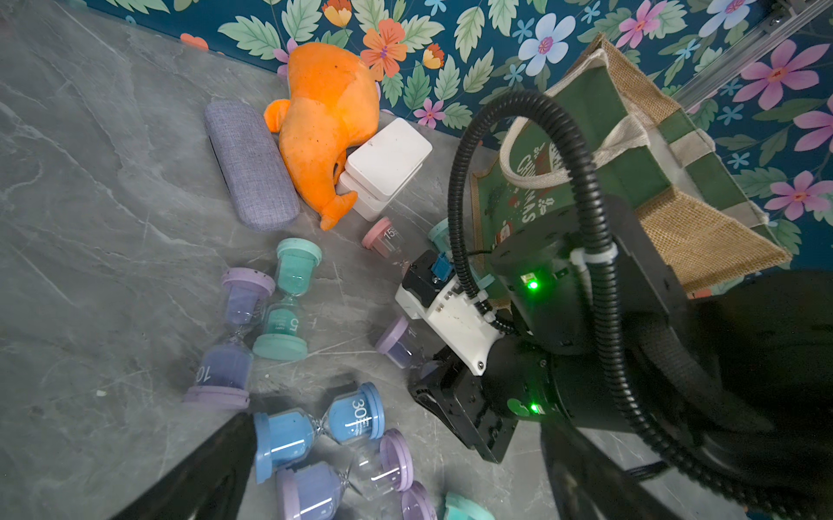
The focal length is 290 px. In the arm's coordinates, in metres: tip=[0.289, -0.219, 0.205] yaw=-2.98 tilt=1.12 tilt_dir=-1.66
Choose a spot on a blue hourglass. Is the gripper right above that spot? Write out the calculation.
Blue hourglass: pixel (318, 432)
Spot straight below the gripper: (303, 450)
Offset right in the picture ≈ 0.011 m
Offset up in the picture ≈ 0.013 m
Picture right, in the arm's axes = (cos(yaw), sin(yaw)) = (cos(-2.98), sin(-2.98)) = (-0.987, -0.161)
Picture up, in the arm's axes = (-sin(yaw), cos(yaw)) = (0.161, -0.987)
Move = offset right · picture right + offset up · picture up = 0.011 · (-0.987, -0.161) + 0.013 · (0.161, -0.987) = (-0.009, -0.015) m
Target = tip + move = (0.289, -0.219) + (-0.009, -0.015) = (0.280, -0.234) m
Distance to move = √((-0.009)² + (-0.015)²) = 0.017 m
Lined up (within 0.02 m)? 0.017 < 0.02, so yes
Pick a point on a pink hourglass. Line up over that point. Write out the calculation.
Pink hourglass: pixel (382, 234)
Spot straight below the gripper: (303, 450)
Offset right in the picture ≈ 0.054 m
Offset up in the picture ≈ 0.208 m
Picture right, in the arm's axes = (cos(yaw), sin(yaw)) = (cos(-2.98), sin(-2.98)) = (-0.987, -0.161)
Picture up, in the arm's axes = (-sin(yaw), cos(yaw)) = (0.161, -0.987)
Move = offset right · picture right + offset up · picture up = 0.054 · (-0.987, -0.161) + 0.208 · (0.161, -0.987) = (-0.020, -0.214) m
Target = tip + move = (0.289, -0.219) + (-0.020, -0.214) = (0.269, -0.433) m
Distance to move = √((-0.020)² + (-0.214)²) = 0.215 m
Lined up to begin with (within 0.02 m)? 0.215 ≥ 0.02, so no
